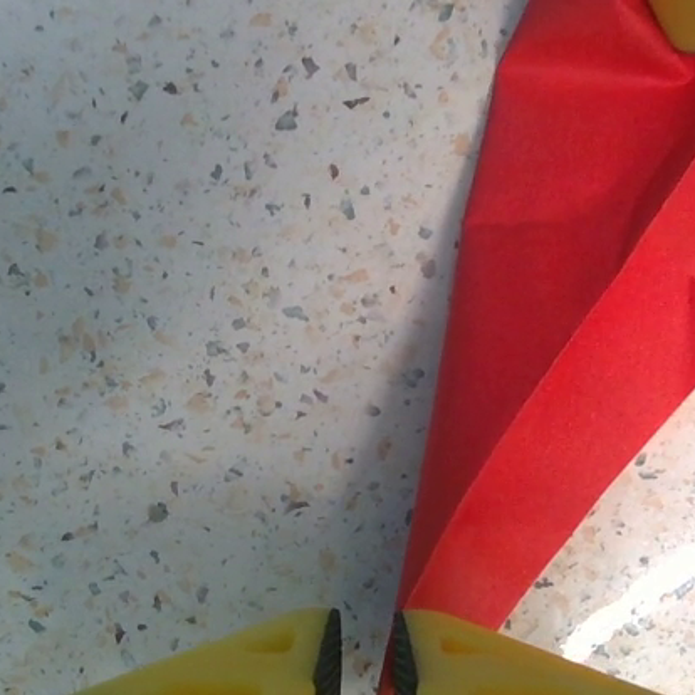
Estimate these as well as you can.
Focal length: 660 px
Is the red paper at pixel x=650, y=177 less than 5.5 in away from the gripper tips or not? yes
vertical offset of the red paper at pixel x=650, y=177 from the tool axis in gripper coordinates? 2.3 in up
